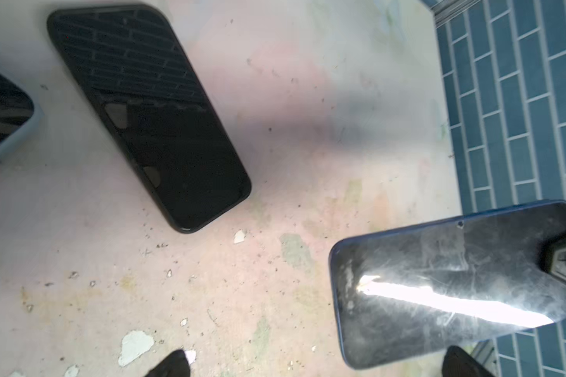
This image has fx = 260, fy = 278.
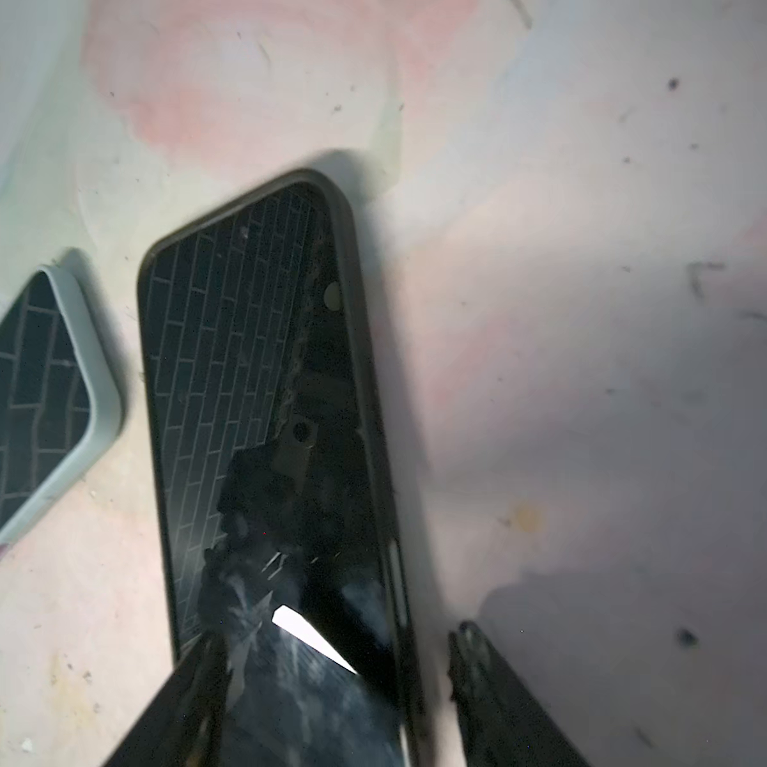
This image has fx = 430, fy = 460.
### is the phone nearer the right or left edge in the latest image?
Left.

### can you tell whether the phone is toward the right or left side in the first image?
Left.

